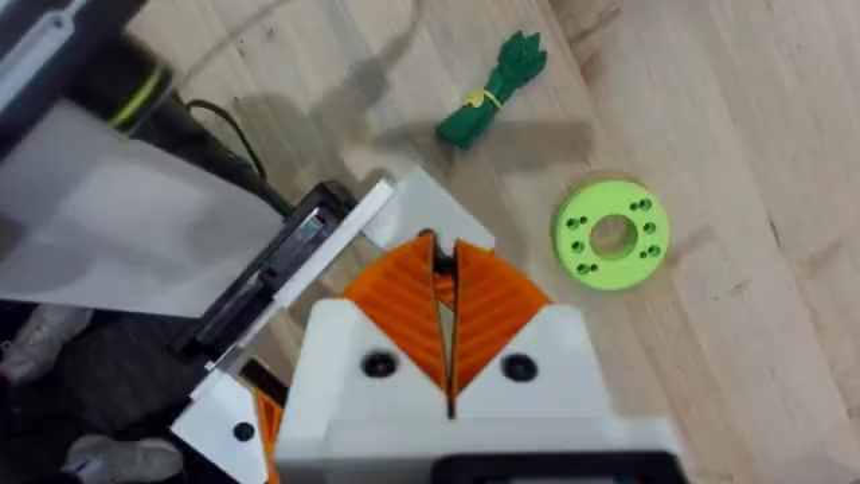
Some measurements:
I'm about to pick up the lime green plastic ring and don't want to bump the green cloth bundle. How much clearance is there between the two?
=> About 8.4 centimetres.
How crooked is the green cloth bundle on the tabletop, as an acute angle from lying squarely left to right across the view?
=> About 48 degrees.
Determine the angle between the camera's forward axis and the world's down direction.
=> About 13 degrees.
